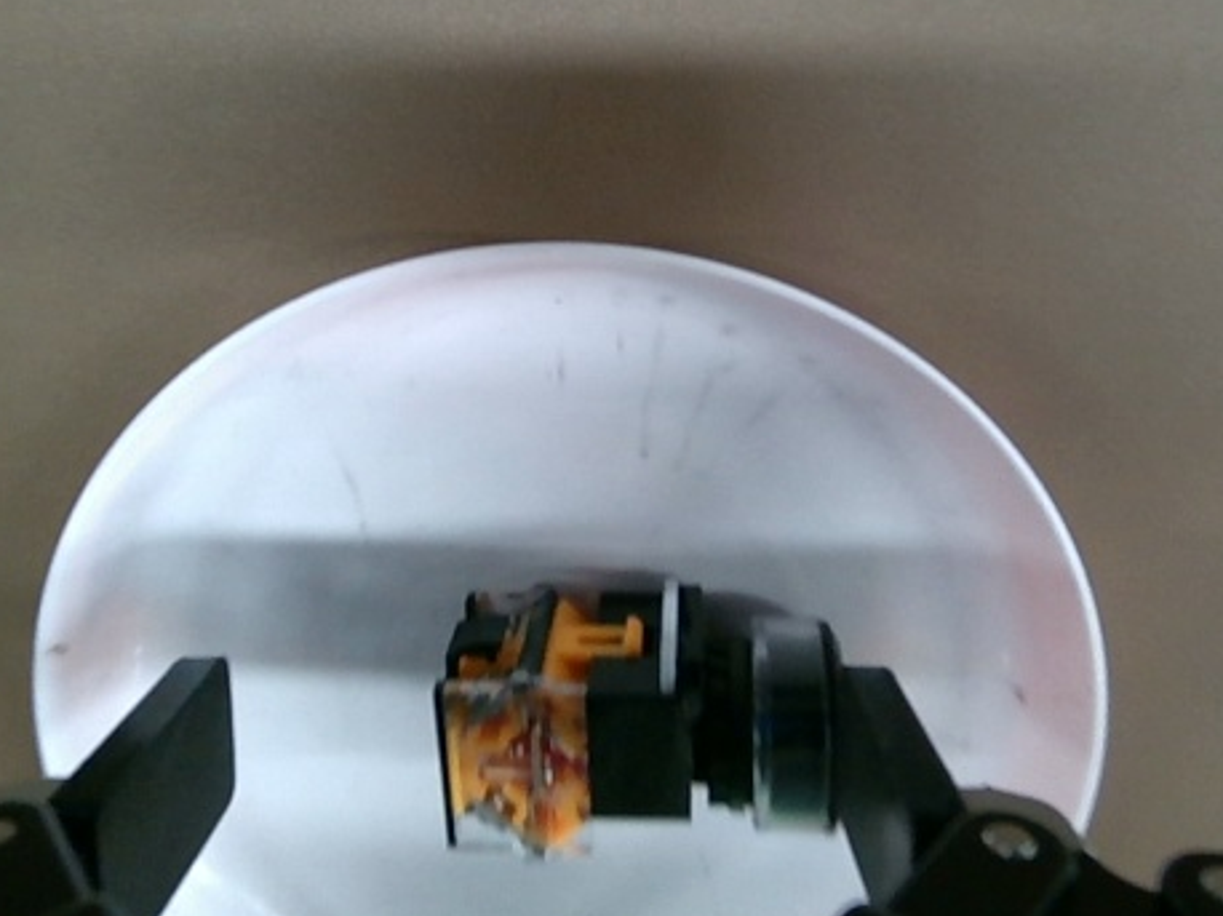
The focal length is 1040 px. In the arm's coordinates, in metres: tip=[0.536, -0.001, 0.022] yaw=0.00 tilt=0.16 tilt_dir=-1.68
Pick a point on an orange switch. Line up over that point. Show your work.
Orange switch: at (607, 717)
Where the gripper would land: (545, 681)
Offset right in the picture ≈ 0.010 m
Offset up in the picture ≈ -0.004 m
Picture right, in the arm's axes = (cos(yaw), sin(yaw)) = (cos(0.00), sin(0.00)) = (1.000, 0.000)
Picture up, in the arm's axes = (-sin(yaw), cos(yaw)) = (0.000, 1.000)
Move = offset right * picture right + offset up * picture up = 0.010 * (1.000, 0.000) + (-0.004) * (0.000, 1.000) = (0.010, -0.004) m
Target = tip + move = (0.536, -0.001) + (0.010, -0.004) = (0.546, -0.005) m
Distance to move = sqrt(0.010^2 + (-0.004)^2) = 0.011 m
Lined up to begin with (within 0.02 m)? 0.011 < 0.02, so yes
